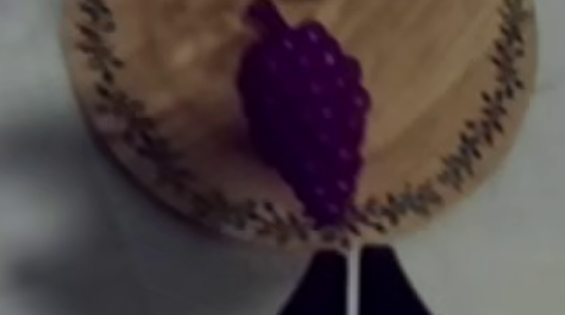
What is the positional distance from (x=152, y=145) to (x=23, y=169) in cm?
7.4

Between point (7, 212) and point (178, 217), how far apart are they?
0.315ft

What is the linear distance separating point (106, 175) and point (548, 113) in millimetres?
282

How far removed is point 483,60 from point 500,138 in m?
0.052

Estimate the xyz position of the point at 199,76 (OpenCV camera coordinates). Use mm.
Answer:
(-47, -45, 386)

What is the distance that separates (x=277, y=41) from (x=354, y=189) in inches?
3.50

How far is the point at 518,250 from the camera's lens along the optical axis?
1.346 ft

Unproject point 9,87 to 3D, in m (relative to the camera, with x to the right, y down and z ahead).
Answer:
(-0.155, -0.037, 0.364)

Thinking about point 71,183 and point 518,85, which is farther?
point 518,85

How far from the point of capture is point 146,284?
0.363 metres

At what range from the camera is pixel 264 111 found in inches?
14.23

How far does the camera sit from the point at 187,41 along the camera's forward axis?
38.9 cm

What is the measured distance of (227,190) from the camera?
1.221 ft

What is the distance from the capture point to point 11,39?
0.368 m

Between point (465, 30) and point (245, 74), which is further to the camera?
point (465, 30)

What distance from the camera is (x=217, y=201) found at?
37.0cm

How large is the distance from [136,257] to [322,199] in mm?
106

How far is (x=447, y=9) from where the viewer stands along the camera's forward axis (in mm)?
423

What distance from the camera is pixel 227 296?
1.218ft

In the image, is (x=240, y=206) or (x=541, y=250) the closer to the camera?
(x=240, y=206)

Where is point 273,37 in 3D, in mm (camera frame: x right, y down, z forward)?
(-5, -63, 360)
